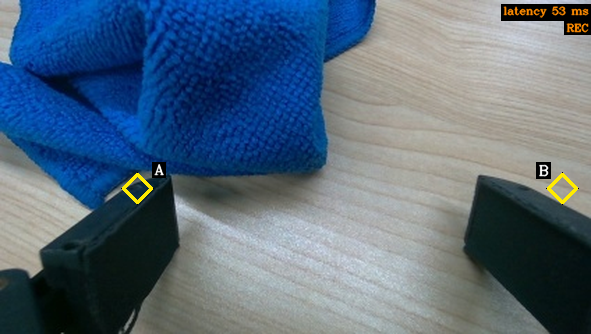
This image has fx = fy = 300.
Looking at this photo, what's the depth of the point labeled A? ~77 millimetres
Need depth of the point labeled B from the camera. ~105 millimetres
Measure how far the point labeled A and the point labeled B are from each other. ~137 millimetres
